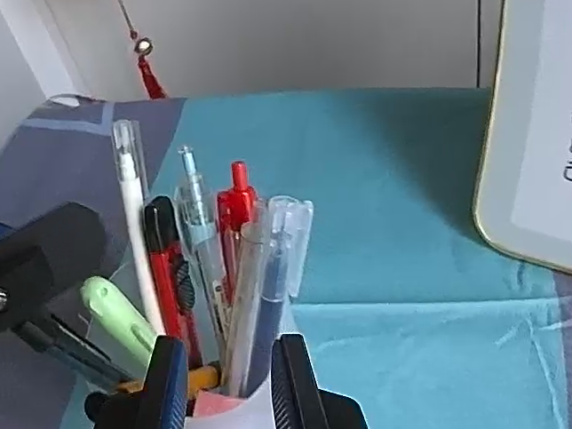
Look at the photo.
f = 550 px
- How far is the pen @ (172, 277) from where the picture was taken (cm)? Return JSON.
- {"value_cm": 19.2}
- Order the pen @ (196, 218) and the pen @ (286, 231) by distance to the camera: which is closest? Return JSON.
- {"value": "pen @ (286, 231)"}
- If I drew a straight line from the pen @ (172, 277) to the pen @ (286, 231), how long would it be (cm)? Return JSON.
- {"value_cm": 5.7}
